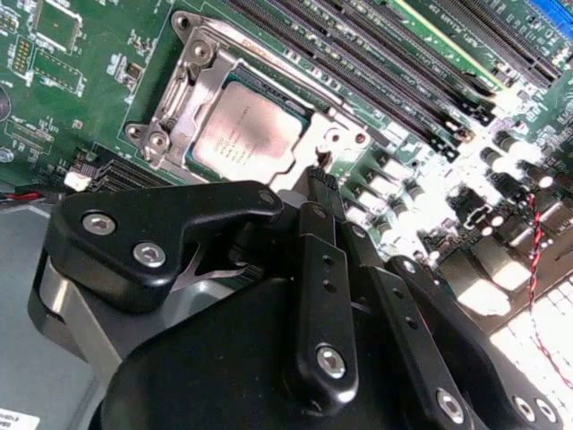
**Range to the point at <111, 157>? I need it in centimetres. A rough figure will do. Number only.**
17

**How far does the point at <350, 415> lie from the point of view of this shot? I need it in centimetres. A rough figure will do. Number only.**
6

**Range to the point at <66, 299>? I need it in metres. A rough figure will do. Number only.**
0.07

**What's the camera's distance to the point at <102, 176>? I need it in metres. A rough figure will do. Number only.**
0.17

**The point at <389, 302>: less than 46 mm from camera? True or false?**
False

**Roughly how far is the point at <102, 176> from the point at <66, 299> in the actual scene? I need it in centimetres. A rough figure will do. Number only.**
12

